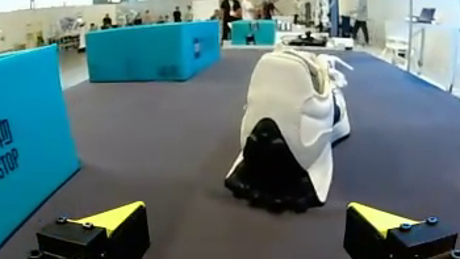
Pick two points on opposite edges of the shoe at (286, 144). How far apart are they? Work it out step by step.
Actual size: about 13.3 cm
Edge pixels: (271, 208), (309, 55)
Size in the image = sqrt((309 - 271)^2 + (208 - 55)^2) = 158 px
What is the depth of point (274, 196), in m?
0.21
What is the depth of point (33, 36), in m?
4.42
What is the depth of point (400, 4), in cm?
400.7
